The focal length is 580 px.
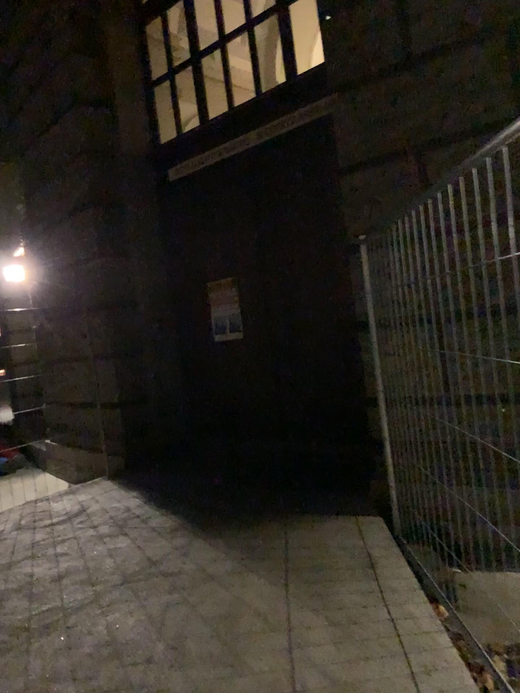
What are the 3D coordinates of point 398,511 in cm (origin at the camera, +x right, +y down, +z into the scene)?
(79, 98, 326)

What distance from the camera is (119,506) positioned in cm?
438

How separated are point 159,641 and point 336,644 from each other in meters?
0.76

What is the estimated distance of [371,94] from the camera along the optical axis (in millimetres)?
3607

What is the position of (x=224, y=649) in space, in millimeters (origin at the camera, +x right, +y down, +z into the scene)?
(-140, 1279, 2377)

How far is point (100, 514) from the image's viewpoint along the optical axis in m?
4.25

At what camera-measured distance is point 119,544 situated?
3.63 meters

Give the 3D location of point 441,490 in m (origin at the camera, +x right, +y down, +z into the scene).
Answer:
(0.79, 0.65, 2.50)

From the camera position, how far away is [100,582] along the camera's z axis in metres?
3.13

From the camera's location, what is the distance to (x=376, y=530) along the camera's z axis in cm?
331

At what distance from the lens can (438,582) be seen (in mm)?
2641

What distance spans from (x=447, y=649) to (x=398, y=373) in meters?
1.30

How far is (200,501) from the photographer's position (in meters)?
4.27

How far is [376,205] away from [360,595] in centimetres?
227

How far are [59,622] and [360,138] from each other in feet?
10.6

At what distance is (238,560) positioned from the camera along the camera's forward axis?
10.4ft
